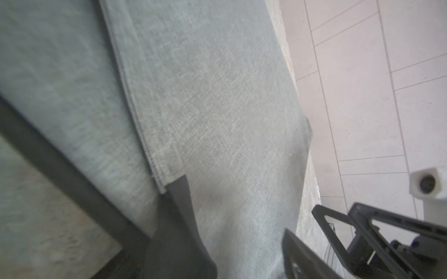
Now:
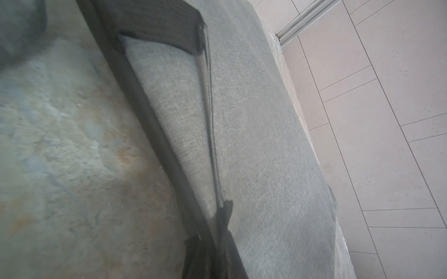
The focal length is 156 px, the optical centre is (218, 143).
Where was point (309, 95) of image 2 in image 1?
[300, 38]
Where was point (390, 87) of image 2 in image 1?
[390, 25]
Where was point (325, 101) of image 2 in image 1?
[317, 45]
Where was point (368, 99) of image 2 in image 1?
[364, 41]
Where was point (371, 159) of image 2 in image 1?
[354, 110]
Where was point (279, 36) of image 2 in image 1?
out of view
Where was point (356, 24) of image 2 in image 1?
out of view
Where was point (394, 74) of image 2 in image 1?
[400, 7]
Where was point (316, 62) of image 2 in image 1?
out of view
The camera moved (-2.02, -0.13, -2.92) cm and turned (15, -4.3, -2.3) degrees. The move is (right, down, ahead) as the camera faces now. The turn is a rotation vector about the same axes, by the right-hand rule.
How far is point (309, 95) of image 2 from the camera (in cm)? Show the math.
Match in image 1: (300, 38)
Lens distortion: small, but non-square pixels can throw off triangulation
Depth ≈ 50.1 cm
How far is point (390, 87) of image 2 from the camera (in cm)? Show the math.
Match in image 1: (390, 25)
Lens distortion: small, but non-square pixels can throw off triangulation
Depth ≈ 38.2 cm
